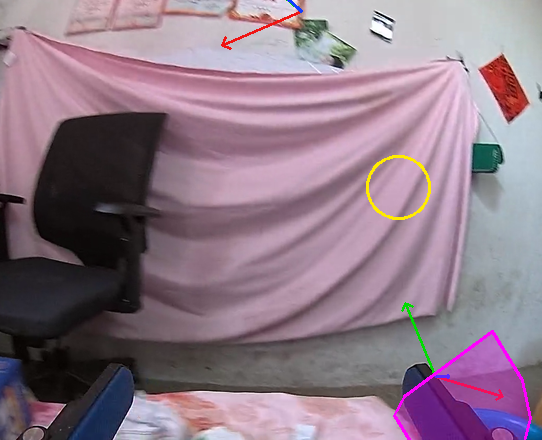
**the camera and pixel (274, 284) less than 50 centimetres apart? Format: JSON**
{"result": false}

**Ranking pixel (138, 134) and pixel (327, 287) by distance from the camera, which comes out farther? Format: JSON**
{"result": "pixel (327, 287)"}

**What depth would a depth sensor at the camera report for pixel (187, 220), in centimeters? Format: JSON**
{"result_cm": 101.2}

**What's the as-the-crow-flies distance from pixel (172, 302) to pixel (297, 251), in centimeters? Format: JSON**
{"result_cm": 46.1}

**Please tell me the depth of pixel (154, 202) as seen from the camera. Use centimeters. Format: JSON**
{"result_cm": 98.4}

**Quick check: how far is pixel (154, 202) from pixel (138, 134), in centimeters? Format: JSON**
{"result_cm": 22.9}

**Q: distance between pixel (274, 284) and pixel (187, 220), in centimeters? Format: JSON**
{"result_cm": 36.4}

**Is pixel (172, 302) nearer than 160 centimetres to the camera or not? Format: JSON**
{"result": true}

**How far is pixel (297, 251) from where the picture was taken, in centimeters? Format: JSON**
{"result_cm": 109.6}

